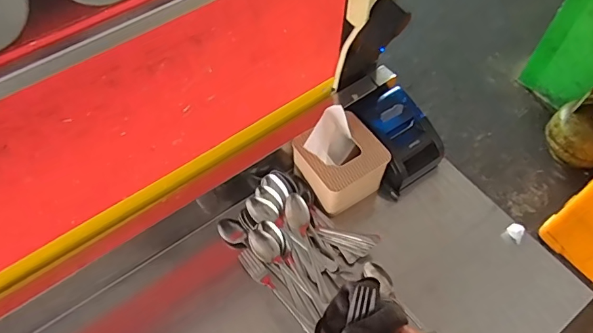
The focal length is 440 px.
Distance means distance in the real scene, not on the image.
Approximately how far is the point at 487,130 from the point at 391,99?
1.32 metres

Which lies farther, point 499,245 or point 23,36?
point 499,245

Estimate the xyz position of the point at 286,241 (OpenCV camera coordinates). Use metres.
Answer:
(-0.017, 0.123, 0.717)

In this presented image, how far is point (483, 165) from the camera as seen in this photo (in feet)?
6.12

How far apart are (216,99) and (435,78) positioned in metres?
1.61

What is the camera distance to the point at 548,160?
1.84 metres

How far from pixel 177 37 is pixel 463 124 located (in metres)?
1.71

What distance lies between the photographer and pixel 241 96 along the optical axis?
0.66m

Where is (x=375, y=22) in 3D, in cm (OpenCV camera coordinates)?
(11.4, -20.8, 63.2)

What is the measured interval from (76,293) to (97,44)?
1.424 feet

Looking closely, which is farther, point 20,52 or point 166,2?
point 166,2

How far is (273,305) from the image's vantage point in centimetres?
67.8

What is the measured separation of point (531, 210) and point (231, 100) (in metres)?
1.53

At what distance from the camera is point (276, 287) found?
691 millimetres

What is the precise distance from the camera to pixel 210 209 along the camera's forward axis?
2.565ft

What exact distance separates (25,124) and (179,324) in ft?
1.20

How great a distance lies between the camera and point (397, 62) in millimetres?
2064

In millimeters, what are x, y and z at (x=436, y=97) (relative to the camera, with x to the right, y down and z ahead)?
(637, -315, 1992)

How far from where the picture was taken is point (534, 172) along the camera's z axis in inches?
71.57

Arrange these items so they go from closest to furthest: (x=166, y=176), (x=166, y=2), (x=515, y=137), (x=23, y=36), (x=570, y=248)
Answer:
(x=23, y=36)
(x=166, y=2)
(x=166, y=176)
(x=570, y=248)
(x=515, y=137)

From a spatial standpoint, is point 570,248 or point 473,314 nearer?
point 473,314

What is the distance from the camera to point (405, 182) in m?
0.77

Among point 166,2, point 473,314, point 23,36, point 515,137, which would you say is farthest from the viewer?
point 515,137
